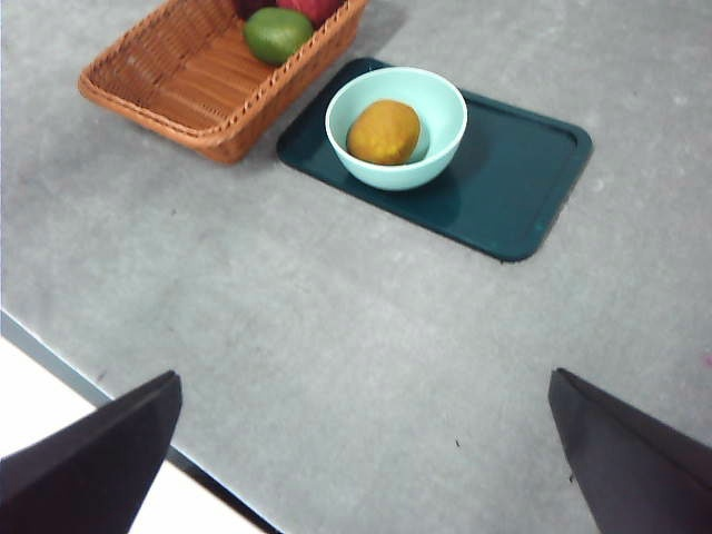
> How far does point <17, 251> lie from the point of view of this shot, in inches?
18.1
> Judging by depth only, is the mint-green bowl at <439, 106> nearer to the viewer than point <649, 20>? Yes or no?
yes
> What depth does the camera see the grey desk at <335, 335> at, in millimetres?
391
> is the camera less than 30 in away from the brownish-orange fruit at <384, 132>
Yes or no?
yes
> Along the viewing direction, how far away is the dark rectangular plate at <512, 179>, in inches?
17.7
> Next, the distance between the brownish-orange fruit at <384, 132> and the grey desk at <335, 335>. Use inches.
7.0
